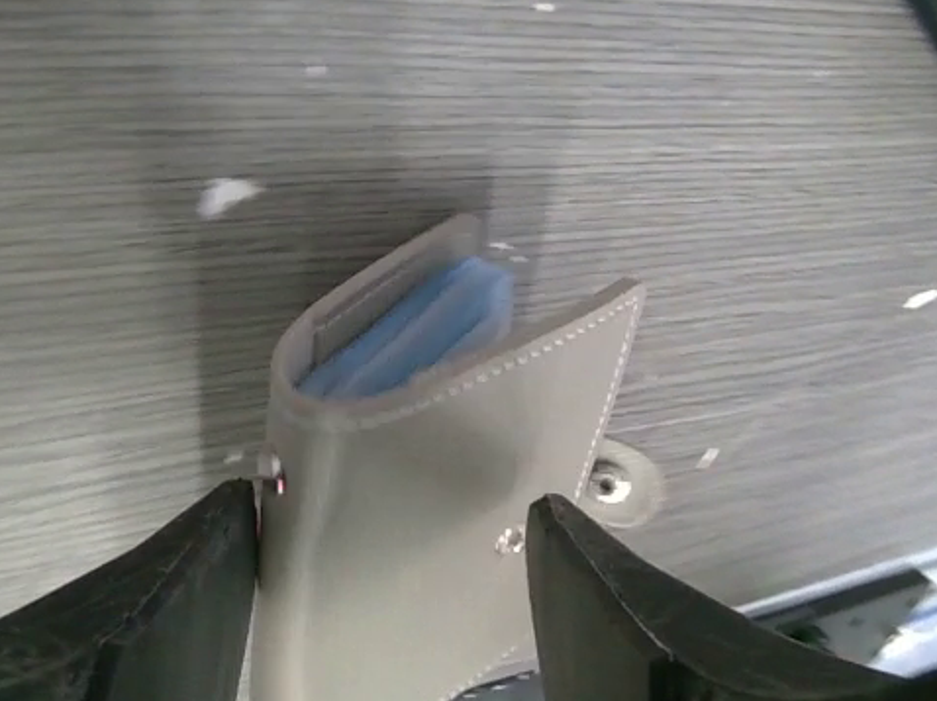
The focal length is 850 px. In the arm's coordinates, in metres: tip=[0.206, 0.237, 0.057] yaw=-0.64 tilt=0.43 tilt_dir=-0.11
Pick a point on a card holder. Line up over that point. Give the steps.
Card holder: at (418, 465)
Where the gripper would land: (391, 510)
Offset right in the image ≈ 0.003 m
Offset up in the image ≈ 0.015 m
Image right, in the arm's axes = (cos(yaw), sin(yaw)) = (cos(-0.64), sin(-0.64)) = (0.802, -0.597)
Image up, in the arm's axes = (-sin(yaw), cos(yaw)) = (0.597, 0.802)
Move = offset right × image right + offset up × image up = 0.003 × (0.802, -0.597) + 0.015 × (0.597, 0.802) = (0.011, 0.010) m
New position = tip + move = (0.206, 0.237) + (0.011, 0.010) = (0.217, 0.247) m
Distance to move = √(0.011² + 0.010²) = 0.015 m
Lined up to begin with (within 0.02 m)? 0.015 < 0.02, so yes
